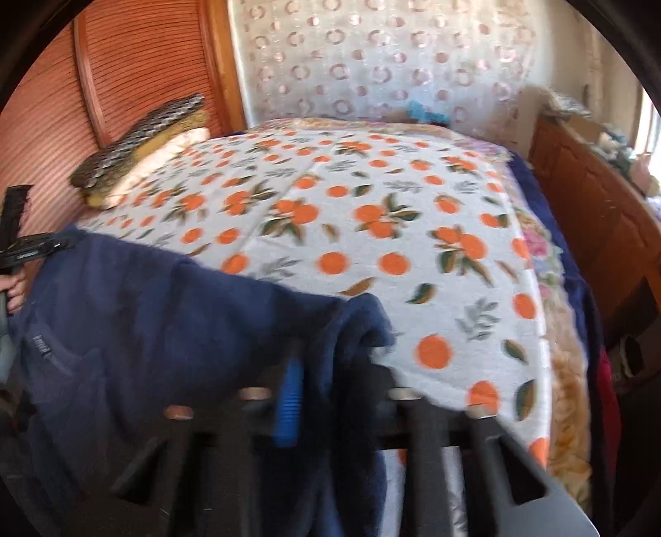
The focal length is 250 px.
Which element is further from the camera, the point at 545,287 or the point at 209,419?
the point at 545,287

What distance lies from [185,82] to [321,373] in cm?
133.7

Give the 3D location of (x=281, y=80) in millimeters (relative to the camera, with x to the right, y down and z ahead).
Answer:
(-379, -1698, 1662)

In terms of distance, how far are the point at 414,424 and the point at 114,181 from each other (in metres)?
0.511

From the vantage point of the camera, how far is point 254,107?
1907 millimetres

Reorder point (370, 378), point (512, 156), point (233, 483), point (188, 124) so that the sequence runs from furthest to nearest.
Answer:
point (512, 156), point (188, 124), point (370, 378), point (233, 483)

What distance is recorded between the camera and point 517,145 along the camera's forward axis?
4.718 ft

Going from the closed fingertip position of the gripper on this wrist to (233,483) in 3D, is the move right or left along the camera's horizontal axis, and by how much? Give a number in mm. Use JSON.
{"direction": "left", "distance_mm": 22}

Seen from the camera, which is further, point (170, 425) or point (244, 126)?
point (244, 126)

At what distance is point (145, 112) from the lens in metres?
0.666

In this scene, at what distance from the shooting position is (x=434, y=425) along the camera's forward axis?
0.062 meters

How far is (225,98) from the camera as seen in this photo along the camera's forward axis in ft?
3.497

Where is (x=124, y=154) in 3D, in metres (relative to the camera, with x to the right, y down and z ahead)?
(-0.349, -0.222, 0.302)

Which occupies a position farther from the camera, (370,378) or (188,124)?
(188,124)

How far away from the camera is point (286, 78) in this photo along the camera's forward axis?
164.2cm

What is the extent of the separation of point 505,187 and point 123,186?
42.68 inches

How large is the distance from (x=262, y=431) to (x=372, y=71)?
85.80 inches

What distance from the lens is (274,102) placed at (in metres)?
1.835

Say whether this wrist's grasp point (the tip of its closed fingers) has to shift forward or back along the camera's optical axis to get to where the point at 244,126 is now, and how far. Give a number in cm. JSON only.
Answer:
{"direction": "forward", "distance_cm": 184.4}

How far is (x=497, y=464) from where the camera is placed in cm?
4.5

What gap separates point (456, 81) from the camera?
1.306 meters

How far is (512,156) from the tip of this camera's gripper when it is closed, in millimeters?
1412

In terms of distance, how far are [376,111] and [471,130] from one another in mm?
767

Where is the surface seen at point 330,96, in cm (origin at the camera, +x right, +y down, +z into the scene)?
(2.4, -150.0, 169.7)

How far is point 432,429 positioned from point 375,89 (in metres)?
2.174

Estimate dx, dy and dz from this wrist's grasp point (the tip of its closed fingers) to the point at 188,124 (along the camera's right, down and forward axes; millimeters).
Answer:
(-277, -352, 260)

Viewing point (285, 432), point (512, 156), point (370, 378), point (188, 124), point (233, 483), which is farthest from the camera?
point (512, 156)
